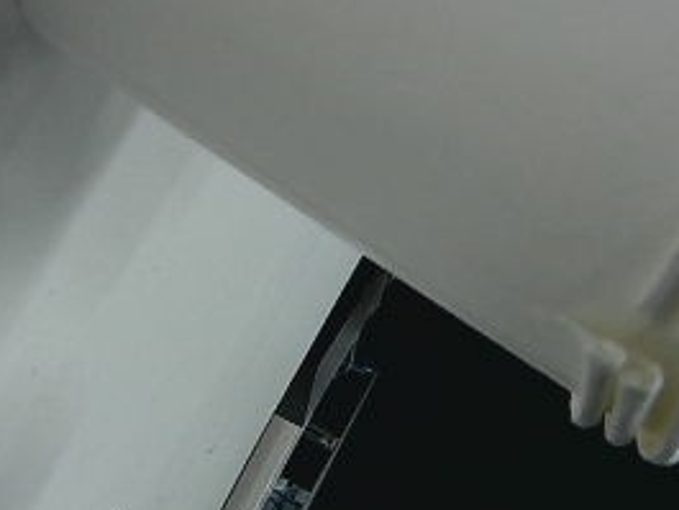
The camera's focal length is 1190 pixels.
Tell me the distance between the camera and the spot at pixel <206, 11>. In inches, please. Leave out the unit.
6.6
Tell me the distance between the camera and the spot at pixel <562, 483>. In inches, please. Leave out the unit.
27.5
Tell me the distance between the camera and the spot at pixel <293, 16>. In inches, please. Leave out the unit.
6.4
